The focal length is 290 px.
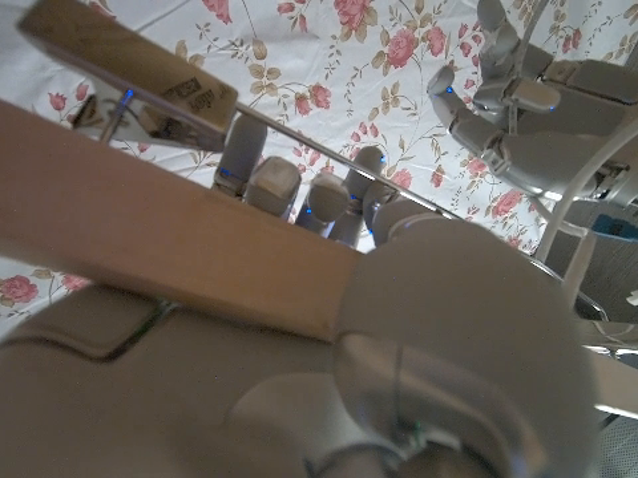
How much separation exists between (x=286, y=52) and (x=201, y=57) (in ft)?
0.372

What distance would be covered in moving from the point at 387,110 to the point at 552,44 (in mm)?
387

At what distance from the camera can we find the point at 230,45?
372 mm

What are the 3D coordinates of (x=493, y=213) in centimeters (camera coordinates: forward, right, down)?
(81.9, 44.2, -6.0)

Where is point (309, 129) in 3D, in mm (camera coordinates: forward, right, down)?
(476, -19, -160)

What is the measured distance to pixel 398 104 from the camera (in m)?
0.528

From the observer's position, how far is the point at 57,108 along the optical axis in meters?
0.321

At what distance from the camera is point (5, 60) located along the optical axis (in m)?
0.283

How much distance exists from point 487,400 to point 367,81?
50.0 centimetres

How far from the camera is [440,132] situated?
1.973 feet

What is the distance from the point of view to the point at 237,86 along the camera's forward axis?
40.0 cm

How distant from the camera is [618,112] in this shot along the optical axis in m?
0.243

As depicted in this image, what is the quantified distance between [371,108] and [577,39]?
49.9 centimetres

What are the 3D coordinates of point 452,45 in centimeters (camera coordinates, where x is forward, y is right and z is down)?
(52.3, 21.4, -29.2)

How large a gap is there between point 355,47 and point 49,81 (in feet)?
1.284

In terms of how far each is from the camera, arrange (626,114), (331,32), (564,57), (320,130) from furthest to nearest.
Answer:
(564,57) → (320,130) → (331,32) → (626,114)

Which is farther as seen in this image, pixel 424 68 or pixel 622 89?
pixel 424 68

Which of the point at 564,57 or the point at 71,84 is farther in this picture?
the point at 564,57

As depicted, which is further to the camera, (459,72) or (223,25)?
(459,72)

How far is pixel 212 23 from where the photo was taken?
352 millimetres

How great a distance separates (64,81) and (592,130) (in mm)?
505

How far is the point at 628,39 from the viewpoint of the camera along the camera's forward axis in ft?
2.314

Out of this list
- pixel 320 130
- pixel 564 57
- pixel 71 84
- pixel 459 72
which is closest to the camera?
pixel 71 84
